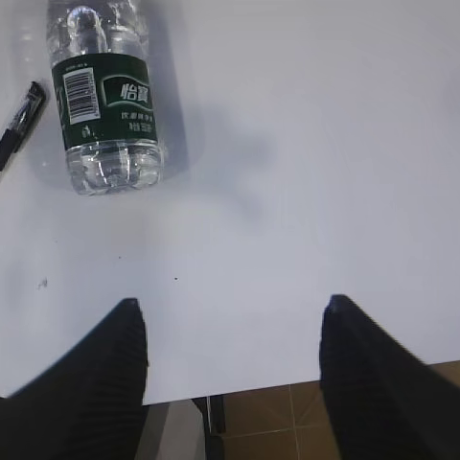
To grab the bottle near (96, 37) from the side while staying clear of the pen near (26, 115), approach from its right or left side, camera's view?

right

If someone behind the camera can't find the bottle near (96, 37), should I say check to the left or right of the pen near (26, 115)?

right

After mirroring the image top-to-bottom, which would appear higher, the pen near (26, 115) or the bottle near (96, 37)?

the pen

